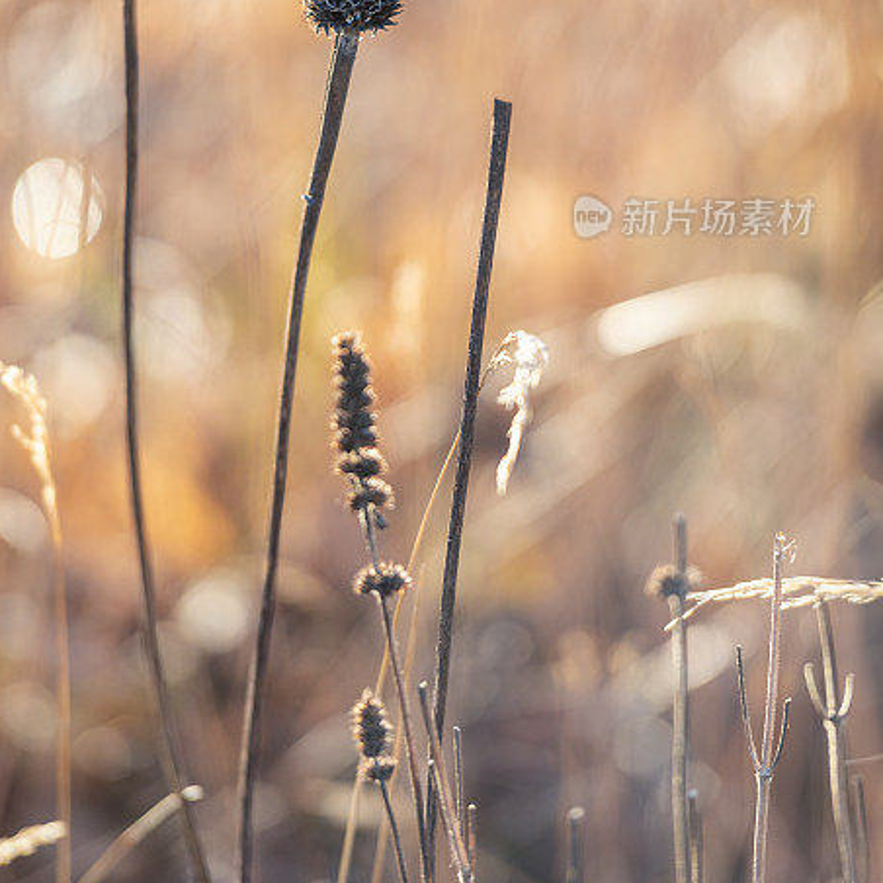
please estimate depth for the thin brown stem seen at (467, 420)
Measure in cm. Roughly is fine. 41
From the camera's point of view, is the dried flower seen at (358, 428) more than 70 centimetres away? nope
